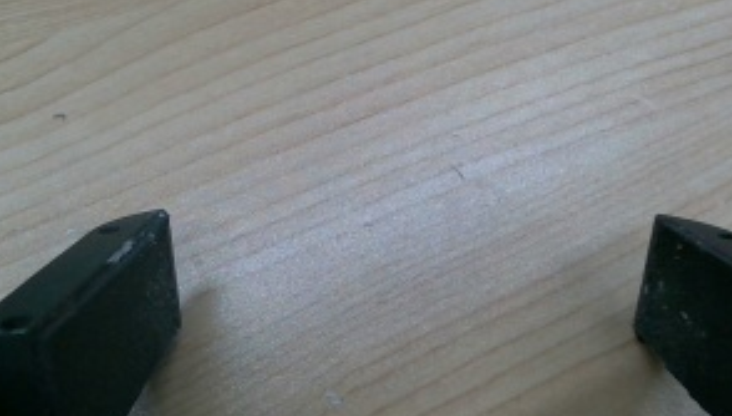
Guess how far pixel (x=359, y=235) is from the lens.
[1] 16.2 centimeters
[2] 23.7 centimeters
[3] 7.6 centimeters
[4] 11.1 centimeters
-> 4
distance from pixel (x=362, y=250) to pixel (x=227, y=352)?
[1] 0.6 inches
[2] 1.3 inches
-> 2
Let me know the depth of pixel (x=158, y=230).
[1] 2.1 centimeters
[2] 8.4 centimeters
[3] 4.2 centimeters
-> 2
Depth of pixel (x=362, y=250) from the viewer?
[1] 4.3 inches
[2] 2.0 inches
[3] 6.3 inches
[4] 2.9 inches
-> 1
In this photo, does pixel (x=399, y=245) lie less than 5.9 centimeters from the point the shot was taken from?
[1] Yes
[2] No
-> 2
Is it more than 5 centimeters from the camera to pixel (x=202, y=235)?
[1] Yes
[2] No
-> 1
